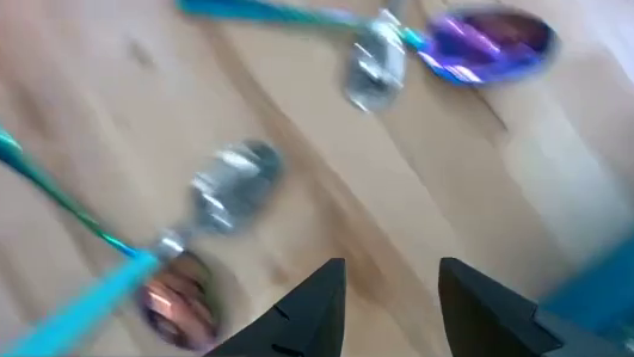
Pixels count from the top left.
Operator: How far off is the teal handle @ (x=56, y=190) from the hand's fingertips? Tell me briefly.
Robot: approx 21.0 cm
